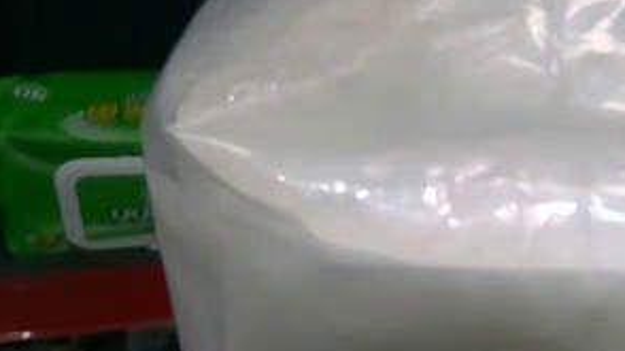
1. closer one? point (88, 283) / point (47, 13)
point (88, 283)
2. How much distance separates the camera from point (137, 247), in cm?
42.7 cm
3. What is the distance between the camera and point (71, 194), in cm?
39.5 cm
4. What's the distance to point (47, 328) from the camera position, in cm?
43.2 cm
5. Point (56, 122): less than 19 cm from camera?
no
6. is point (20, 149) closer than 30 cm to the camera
no
